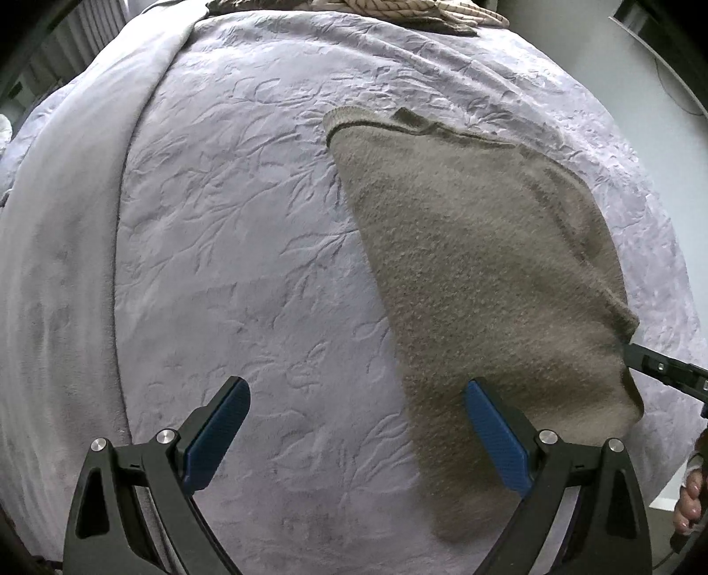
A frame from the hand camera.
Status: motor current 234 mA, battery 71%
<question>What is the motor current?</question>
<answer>The motor current is 234 mA.</answer>
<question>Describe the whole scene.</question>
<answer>A fuzzy brown garment lies folded on a pale lavender-grey bedspread with an embossed leafy pattern. Dark gripper fingers with blue pads reach in from the bottom, and another dark tool and part of a hand are at the right edge. A smooth grey cover runs down the left side, and some cream and dark fabric sits at the top.</answer>
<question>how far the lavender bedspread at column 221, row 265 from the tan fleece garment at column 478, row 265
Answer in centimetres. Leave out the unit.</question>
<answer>16.0</answer>
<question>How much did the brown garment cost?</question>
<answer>Can't tell from the photo.</answer>
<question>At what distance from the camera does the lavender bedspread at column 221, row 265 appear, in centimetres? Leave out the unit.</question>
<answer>16.8</answer>
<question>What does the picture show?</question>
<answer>It shows a gripper with blue pads over a bed where a fuzzy brown garment is laid out on a lavender-grey bedspread.</answer>
